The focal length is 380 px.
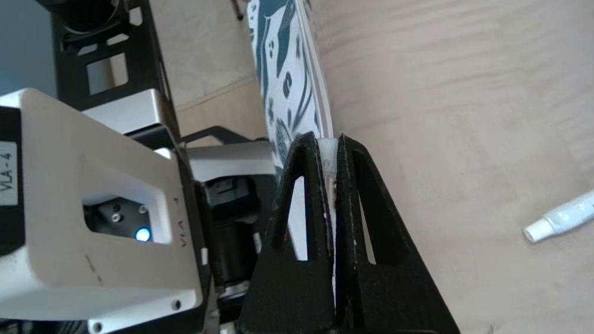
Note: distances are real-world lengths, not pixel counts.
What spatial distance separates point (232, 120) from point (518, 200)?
1.048 m

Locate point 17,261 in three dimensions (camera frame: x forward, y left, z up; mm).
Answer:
(215, 159, -54)

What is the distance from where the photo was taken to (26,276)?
0.707 feet

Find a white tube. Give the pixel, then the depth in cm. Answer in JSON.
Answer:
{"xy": [581, 207], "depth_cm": 21.6}

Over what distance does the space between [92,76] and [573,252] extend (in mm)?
596

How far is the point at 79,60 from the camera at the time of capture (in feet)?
1.791

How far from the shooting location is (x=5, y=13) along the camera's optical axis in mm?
839

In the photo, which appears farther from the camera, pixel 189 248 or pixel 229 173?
pixel 229 173

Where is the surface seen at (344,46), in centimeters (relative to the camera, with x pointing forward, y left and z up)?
(28.3, -3.5, 9.1)

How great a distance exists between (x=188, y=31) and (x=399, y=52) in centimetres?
125.9

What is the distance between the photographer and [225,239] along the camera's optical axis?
0.863m

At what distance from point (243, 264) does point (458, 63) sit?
676mm

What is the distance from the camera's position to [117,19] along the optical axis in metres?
0.539

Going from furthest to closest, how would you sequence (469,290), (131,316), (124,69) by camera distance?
(124,69), (131,316), (469,290)

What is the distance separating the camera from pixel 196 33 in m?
1.353

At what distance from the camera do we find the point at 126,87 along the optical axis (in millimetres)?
517

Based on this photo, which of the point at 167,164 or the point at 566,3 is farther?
the point at 167,164

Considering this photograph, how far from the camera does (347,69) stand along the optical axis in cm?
27.6
